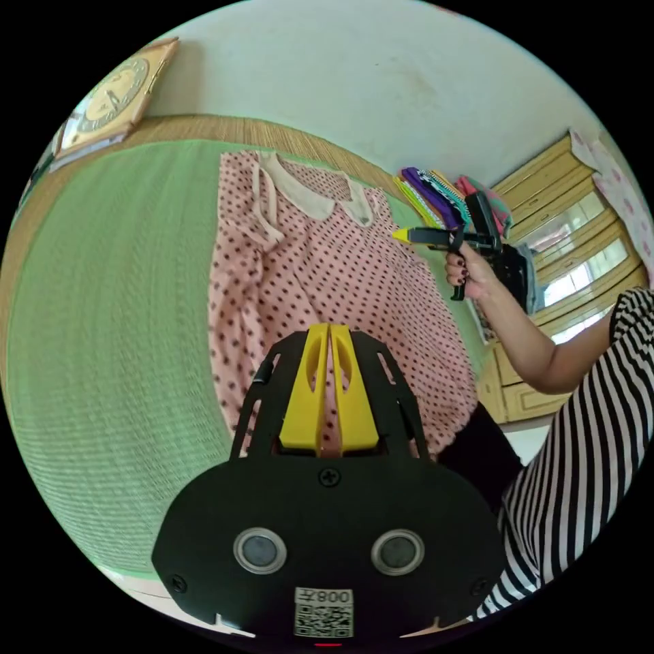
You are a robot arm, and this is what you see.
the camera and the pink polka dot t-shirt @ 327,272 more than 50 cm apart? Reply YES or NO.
NO
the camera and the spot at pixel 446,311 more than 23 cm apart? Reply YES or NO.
YES
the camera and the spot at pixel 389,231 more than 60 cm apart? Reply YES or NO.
NO
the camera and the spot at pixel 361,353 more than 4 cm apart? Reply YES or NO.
YES
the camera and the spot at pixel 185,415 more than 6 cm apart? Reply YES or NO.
YES
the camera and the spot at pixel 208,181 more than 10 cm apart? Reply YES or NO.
YES
